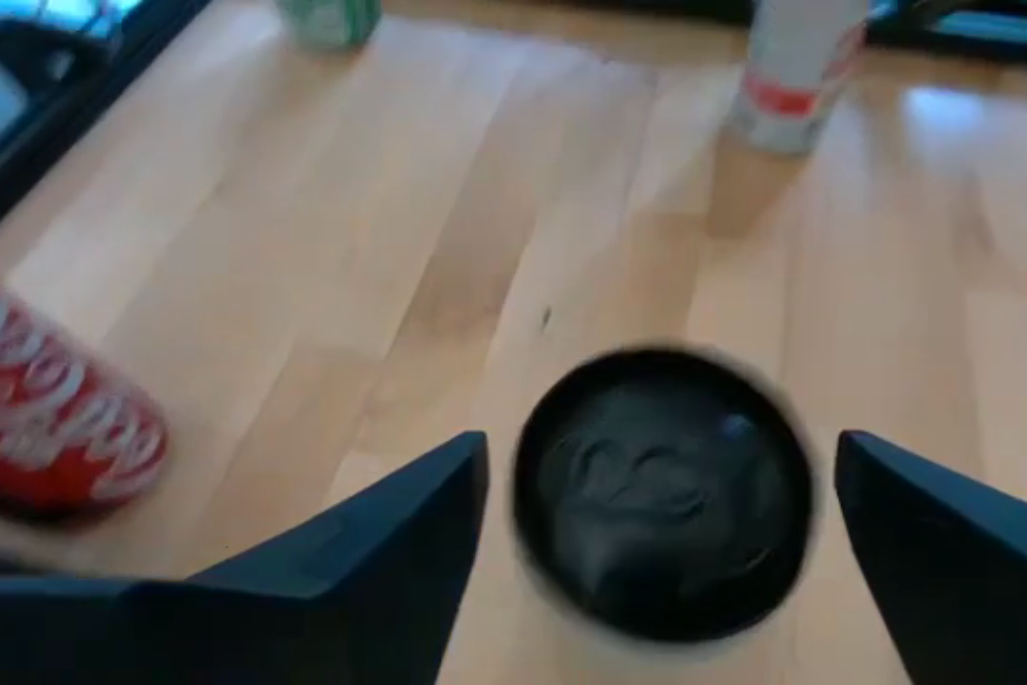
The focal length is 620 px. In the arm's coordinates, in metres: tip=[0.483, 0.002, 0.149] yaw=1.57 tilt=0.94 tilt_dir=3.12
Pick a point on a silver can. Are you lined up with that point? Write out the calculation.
Silver can: at (807, 35)
Spot straight below the gripper: (615, 620)
Gap right in the picture ≈ 0.097 m
Gap up in the picture ≈ 0.260 m
Picture right, in the arm's axes = (cos(yaw), sin(yaw)) = (cos(1.57), sin(1.57)) = (0.001, 1.000)
Picture up, in the arm's axes = (-sin(yaw), cos(yaw)) = (-1.000, 0.001)
Move = gap right · picture right + gap up · picture up = 0.097 · (0.001, 1.000) + 0.260 · (-1.000, 0.001) = (-0.260, 0.097) m
Goal = tip + move = (0.483, 0.002) + (-0.260, 0.097) = (0.223, 0.099) m
Distance to move = √((-0.260)² + 0.097²) = 0.278 m
Lined up (within 0.02 m)? 0.278 ≥ 0.02, so no
